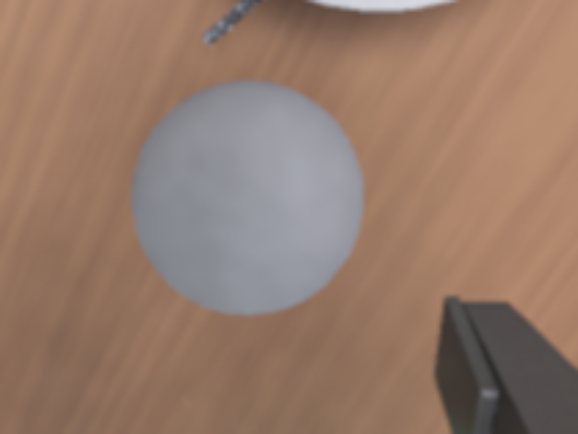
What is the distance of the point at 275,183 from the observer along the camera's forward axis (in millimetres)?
143

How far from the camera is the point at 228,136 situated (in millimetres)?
145

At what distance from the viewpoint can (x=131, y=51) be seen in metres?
0.178

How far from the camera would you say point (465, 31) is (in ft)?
0.597

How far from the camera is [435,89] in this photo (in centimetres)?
19.0

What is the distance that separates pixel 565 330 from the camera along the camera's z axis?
9.29 inches

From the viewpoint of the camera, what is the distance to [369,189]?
0.671 ft

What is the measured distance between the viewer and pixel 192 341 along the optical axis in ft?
0.750

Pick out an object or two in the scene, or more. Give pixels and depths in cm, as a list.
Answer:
- ball (247, 197): 14.2 cm
- bolt (241, 9): 17.0 cm
